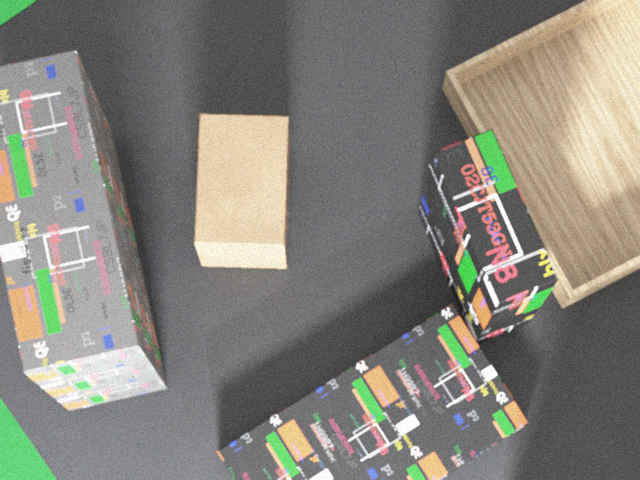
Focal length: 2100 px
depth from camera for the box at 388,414 1.33 metres
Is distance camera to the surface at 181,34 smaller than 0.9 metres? no
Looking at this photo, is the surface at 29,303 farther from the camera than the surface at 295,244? no
